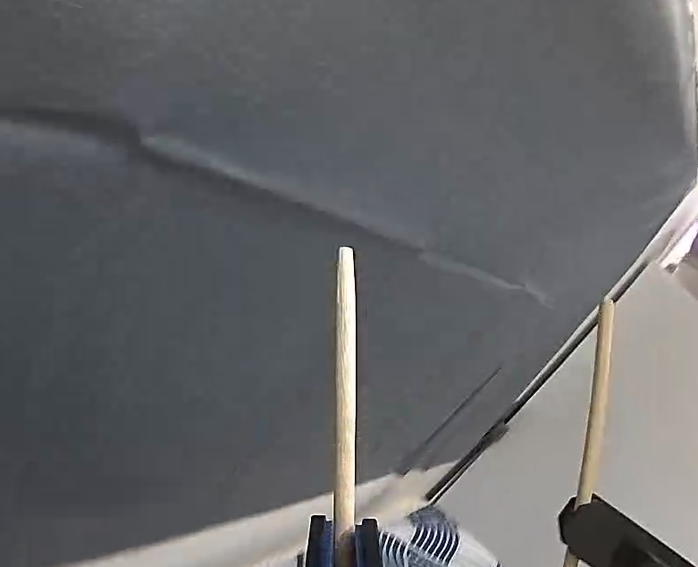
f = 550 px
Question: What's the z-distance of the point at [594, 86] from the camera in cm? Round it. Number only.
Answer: 34

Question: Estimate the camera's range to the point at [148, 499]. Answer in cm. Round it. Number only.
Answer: 33

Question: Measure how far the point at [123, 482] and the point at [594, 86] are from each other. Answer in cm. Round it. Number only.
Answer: 40

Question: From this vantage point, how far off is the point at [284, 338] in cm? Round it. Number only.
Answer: 31

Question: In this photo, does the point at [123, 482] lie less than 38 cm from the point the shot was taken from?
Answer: Yep.

